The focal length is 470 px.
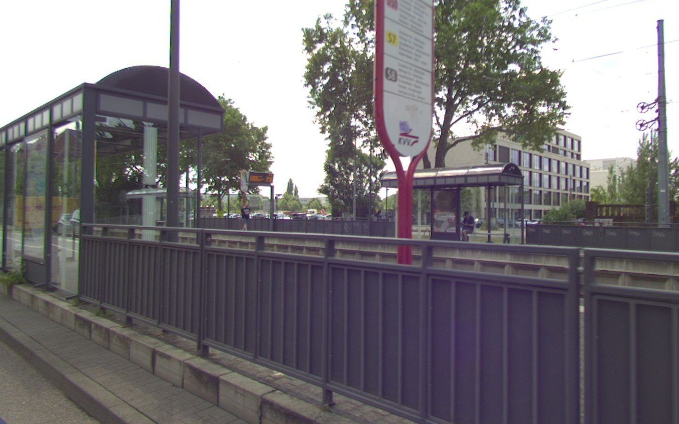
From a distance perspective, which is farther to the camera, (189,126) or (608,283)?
(608,283)

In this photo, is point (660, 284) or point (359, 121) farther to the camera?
point (359, 121)

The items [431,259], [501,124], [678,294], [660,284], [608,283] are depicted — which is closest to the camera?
[678,294]

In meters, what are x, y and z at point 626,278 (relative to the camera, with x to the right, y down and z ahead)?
(6.84, 1.54, 10.83)

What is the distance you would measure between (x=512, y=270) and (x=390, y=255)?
4.51 m

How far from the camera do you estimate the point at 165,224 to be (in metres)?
4.14

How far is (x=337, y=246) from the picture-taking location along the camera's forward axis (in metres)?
18.3

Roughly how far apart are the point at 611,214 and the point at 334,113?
2014 centimetres

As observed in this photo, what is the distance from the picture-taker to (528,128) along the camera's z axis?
1272 inches

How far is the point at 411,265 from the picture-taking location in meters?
15.6

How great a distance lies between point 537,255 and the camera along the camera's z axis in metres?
12.6

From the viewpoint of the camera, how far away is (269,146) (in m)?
52.3

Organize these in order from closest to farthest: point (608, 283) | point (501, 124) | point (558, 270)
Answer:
point (608, 283) → point (558, 270) → point (501, 124)

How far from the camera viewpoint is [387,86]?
99.2 inches

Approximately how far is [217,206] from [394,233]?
107ft

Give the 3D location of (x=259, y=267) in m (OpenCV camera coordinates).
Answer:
(-1.47, 1.00, 8.96)

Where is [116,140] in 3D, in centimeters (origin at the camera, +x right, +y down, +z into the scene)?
(-451, -143, 1000)

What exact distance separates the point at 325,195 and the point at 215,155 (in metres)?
12.9

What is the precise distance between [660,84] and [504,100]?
784 centimetres

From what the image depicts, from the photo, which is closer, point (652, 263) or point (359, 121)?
point (652, 263)

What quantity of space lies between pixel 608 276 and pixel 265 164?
39.9 meters

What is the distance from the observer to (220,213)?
5058 centimetres

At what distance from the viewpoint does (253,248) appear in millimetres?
22180
